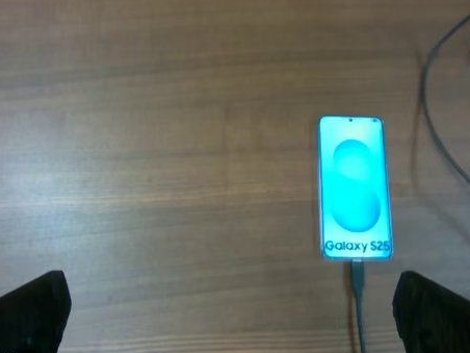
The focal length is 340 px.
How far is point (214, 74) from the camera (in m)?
0.36
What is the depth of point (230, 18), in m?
0.38
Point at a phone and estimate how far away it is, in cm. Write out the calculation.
Location: (354, 196)
Opposite edges: (350, 116), (357, 258)
Apparent span = √((357 − 350)² + (258 − 116)²) = 142 px
Physical span ≈ 14.4 cm
Depth = focal length × physical span ÷ apparent span = 340 × 14.4 ÷ 142 = 34.5 cm
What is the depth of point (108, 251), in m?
0.32
